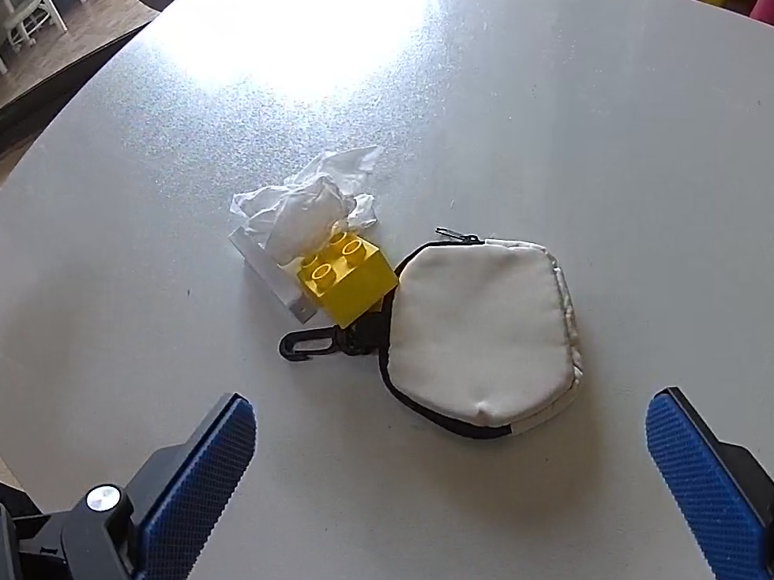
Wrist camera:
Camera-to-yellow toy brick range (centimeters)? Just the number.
18.9
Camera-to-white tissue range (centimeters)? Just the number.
20.6
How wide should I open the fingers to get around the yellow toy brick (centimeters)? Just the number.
3.2
